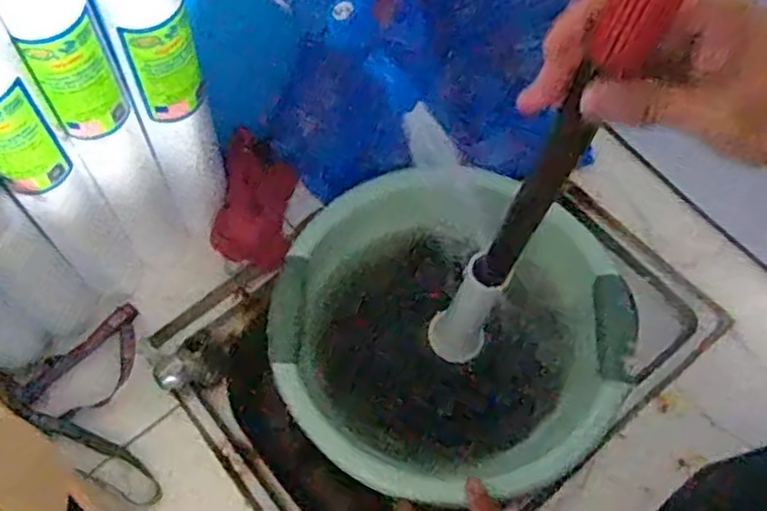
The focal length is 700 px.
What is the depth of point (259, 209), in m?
0.723
